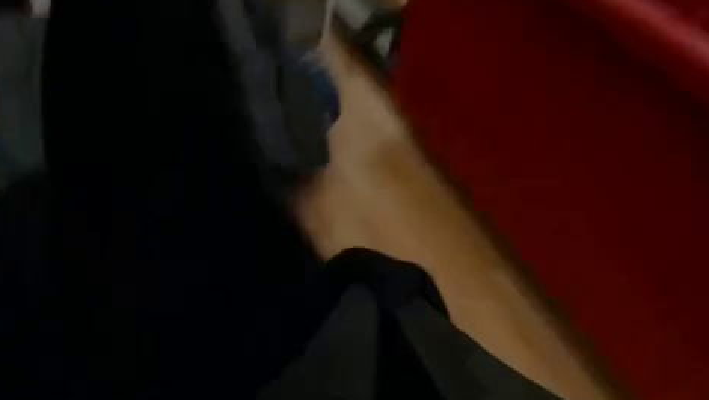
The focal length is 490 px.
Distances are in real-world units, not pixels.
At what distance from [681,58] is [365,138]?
0.32m

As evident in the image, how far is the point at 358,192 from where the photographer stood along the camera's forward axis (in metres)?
0.47

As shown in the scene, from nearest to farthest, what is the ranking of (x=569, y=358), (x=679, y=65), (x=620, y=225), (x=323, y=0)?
(x=679, y=65) < (x=620, y=225) < (x=569, y=358) < (x=323, y=0)

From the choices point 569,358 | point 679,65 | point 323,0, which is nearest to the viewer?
point 679,65

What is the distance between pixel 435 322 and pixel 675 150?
233mm

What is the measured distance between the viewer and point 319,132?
43.7 centimetres

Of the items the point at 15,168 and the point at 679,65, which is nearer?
the point at 679,65

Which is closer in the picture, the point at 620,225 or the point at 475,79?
the point at 620,225

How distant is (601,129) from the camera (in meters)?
0.29

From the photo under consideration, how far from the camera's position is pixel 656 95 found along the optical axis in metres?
0.26

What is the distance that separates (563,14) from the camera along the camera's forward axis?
295 mm

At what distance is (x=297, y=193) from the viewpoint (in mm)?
457

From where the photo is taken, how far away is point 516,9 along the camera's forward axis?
0.33 metres

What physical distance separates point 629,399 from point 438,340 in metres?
0.37

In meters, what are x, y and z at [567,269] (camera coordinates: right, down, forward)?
(0.150, 0.049, 0.350)

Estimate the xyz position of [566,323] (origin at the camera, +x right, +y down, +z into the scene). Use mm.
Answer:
(174, 102, 405)

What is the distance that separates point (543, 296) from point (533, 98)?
0.580ft

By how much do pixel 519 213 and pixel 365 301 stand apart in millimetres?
312

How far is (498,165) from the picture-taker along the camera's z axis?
38.9 centimetres

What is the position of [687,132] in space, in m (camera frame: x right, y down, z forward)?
(0.164, -0.033, 0.249)

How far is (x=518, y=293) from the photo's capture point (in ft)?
1.37

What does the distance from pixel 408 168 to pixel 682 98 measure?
27.5cm

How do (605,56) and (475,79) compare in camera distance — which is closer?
(605,56)
